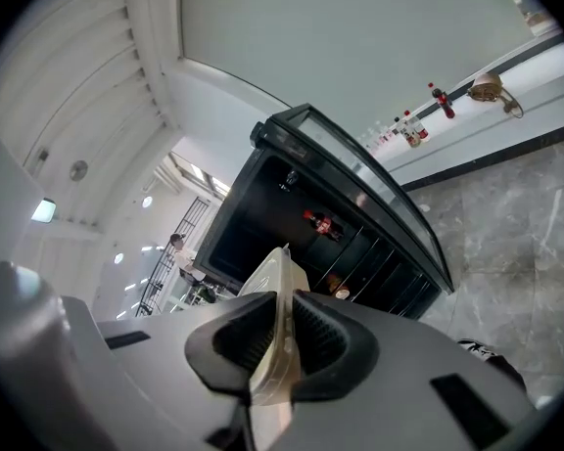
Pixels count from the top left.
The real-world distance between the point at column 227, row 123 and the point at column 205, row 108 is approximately 352 mm.
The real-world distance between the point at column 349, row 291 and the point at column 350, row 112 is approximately 1334 mm.
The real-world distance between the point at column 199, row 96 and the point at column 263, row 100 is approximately 803 mm.
